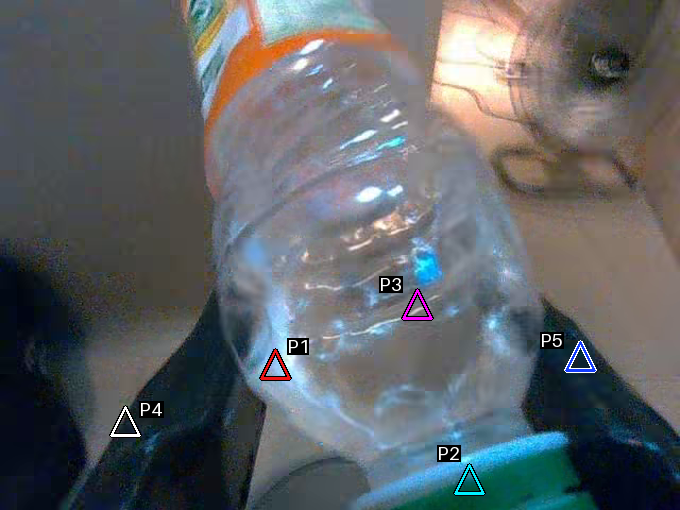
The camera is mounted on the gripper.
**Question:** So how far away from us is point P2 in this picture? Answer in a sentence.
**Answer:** Its depth is about 5.5 cm.

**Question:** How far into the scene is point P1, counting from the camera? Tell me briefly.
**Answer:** About 6.8 cm.

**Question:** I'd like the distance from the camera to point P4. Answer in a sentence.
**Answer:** The camera is 6.1 cm from point P4.

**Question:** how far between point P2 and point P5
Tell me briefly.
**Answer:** 2.7 cm or so.

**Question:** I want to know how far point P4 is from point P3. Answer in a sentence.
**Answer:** It comes to 4.6 cm.

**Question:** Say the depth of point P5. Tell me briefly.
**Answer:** Estimated at 6.7 cm.

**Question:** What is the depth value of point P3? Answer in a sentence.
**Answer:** That's 6.9 cm.

